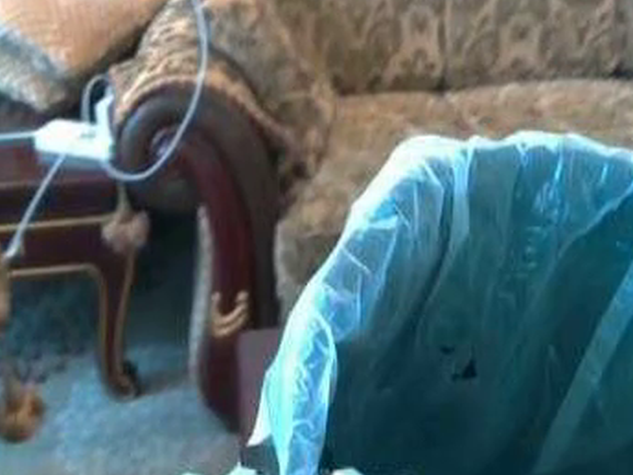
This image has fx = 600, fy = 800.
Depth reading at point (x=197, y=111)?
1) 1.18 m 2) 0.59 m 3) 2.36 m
1)
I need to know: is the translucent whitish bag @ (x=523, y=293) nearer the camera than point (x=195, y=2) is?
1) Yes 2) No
1)
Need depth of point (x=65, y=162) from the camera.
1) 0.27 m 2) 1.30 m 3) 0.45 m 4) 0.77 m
2)
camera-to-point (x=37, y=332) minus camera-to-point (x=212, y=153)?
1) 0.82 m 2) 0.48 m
2)
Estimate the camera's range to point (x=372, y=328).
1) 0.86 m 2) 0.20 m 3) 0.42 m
2)
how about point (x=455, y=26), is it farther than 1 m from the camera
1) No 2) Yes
2)
